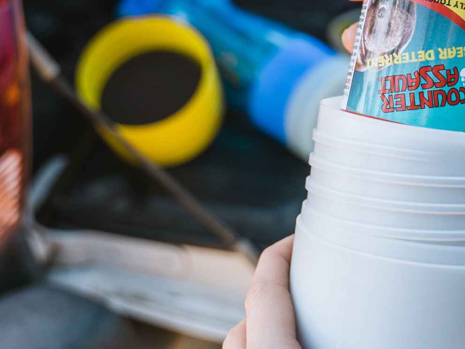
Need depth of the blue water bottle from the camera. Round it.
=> approx. 35 inches
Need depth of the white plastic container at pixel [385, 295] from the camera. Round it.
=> approx. 19 inches
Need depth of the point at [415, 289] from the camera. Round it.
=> approx. 19 inches
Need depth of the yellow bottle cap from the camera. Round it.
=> approx. 32 inches
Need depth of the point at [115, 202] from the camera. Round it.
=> approx. 32 inches
